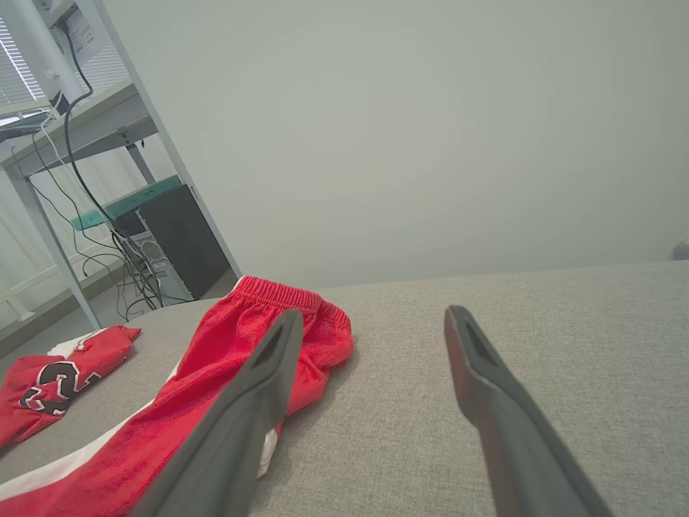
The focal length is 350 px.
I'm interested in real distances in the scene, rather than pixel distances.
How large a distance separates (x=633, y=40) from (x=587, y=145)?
0.138m

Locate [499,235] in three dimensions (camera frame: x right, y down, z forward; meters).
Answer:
(0.276, -0.042, 0.615)

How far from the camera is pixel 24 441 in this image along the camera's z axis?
37.9 centimetres

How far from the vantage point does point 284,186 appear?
744 mm

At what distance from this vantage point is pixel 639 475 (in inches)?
6.22

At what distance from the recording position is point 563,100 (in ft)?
1.578

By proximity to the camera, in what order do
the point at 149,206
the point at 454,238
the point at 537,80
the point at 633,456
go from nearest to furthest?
the point at 633,456 < the point at 537,80 < the point at 454,238 < the point at 149,206

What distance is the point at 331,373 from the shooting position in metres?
0.302

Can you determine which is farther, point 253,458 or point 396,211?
point 396,211

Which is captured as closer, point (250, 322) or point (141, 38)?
point (250, 322)

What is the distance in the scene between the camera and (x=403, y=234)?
69.2cm

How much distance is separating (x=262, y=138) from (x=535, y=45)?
0.487m

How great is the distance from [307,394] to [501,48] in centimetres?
51.4

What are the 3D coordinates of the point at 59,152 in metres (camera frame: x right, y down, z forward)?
(-0.765, -0.285, 0.983)

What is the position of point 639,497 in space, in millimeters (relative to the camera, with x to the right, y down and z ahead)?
(136, 111, 150)

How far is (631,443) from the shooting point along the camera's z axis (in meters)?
0.172

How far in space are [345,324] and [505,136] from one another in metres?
0.415

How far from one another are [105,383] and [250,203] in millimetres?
470

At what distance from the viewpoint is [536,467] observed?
0.059 meters

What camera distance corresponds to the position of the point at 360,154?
2.102 feet

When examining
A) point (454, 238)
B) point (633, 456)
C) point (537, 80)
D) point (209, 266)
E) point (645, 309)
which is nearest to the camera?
point (633, 456)

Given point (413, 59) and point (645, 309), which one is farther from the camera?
point (413, 59)

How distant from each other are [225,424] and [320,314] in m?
0.223
